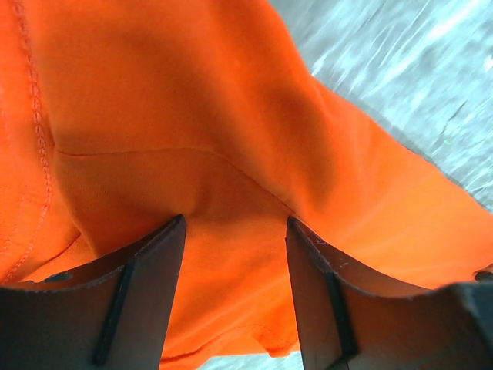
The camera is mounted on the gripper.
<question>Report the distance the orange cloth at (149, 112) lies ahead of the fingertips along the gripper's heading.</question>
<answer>1.2 cm in the pointing direction.</answer>
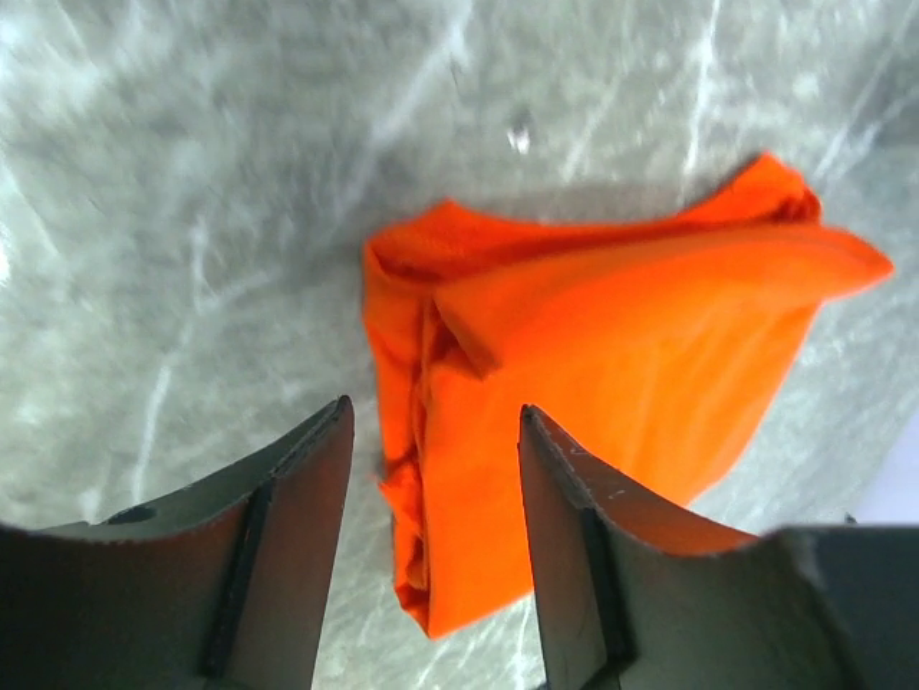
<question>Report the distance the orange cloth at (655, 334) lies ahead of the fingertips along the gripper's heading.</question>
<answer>5.7 cm in the pointing direction.</answer>
